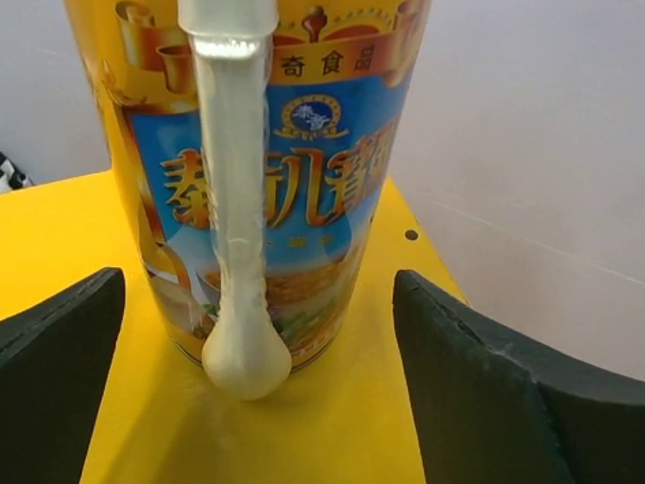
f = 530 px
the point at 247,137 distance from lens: 76 mm
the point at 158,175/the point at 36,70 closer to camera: The point at 158,175
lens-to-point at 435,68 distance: 297 mm
